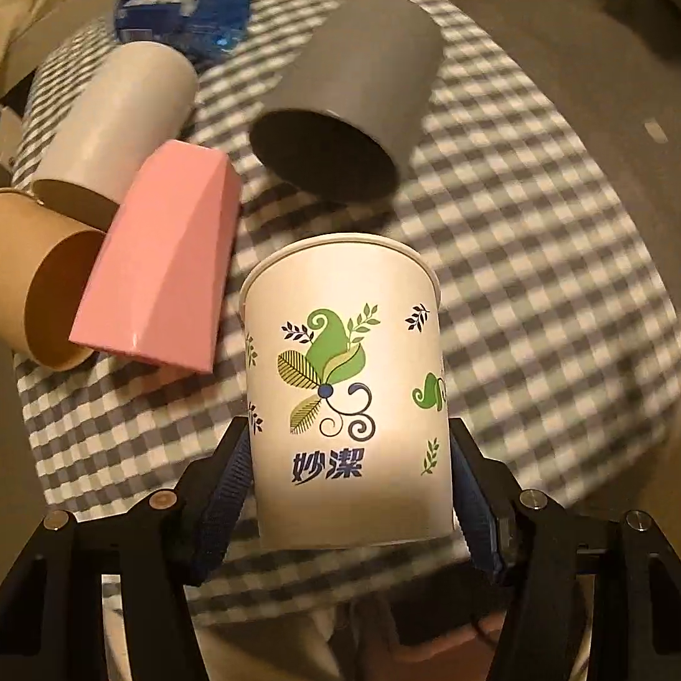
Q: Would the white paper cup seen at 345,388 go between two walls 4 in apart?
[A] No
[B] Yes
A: B
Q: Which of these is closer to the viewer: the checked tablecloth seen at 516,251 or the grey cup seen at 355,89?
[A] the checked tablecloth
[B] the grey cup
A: B
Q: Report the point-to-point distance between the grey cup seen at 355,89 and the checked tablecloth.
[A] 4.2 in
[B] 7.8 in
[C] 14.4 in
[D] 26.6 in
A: A
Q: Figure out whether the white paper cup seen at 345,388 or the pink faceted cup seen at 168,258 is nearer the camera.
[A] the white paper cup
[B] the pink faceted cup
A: A
